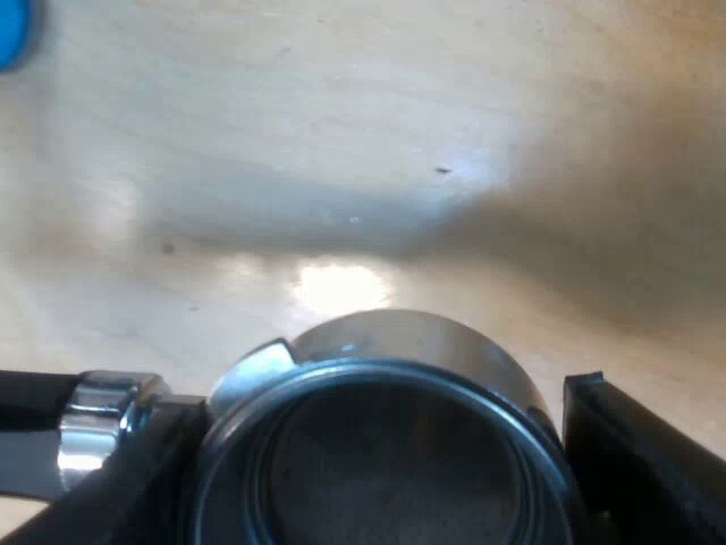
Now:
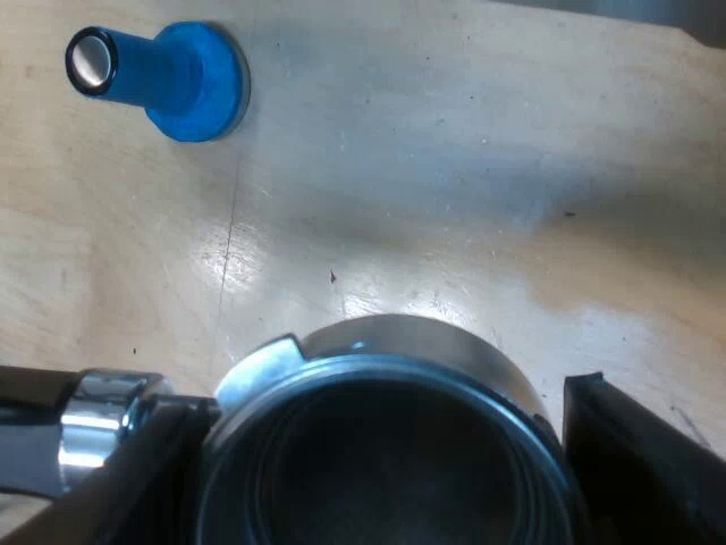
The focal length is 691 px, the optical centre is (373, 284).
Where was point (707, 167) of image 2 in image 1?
[600, 113]
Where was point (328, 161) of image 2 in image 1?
[149, 101]
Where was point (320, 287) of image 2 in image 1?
[150, 259]
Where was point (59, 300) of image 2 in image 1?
out of view
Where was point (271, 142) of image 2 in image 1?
[77, 75]
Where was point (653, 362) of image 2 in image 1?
[537, 347]
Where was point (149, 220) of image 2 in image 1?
out of view
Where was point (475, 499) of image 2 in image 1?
moved
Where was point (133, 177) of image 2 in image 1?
out of view
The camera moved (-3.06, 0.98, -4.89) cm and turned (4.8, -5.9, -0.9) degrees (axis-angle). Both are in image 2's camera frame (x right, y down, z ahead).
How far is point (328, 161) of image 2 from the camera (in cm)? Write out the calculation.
In image 1: (149, 101)
Lens distortion: small
Without the rotation = (149, 101) rotated by (-4.8, 5.9, 0.9) degrees = (231, 163)
Disparity in x = 231 - 328 = -97 px
Pixels from centre = 231 - 373 = -142 px
Depth = (focal length · move right - pixels from centre · move ahead) / disparity = (691 · (-3.06) - (-142) · (-4.89)) / (-97) = (-2114.46 - 694.38) / (-97) = -2808.84 / (-97) = 29.0 cm
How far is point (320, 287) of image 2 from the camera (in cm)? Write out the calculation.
In image 1: (150, 259)
Lens distortion: small
Without the rotation = (150, 259) rotated by (-4.8, 5.9, 0.9) degrees = (226, 314)
Disparity in x = 226 - 320 = -94 px
Pixels from centre = 226 - 373 = -147 px
Depth = (focal length · move right - pixels from centre · move ahead) / disparity = (691 · (-3.06) - (-147) · (-4.89)) / (-94) = (-2114.46 - 718.83) / (-94) = -2833.29 / (-94) = 30.1 cm
